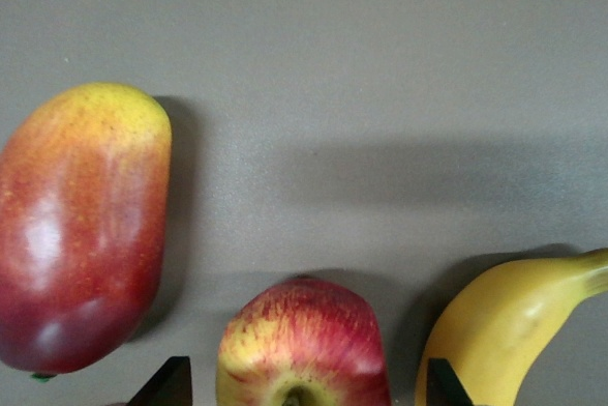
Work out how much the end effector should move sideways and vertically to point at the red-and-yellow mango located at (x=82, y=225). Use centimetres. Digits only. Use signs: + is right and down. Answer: [-8, -7]
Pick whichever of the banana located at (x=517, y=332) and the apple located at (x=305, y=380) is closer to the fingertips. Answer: apple
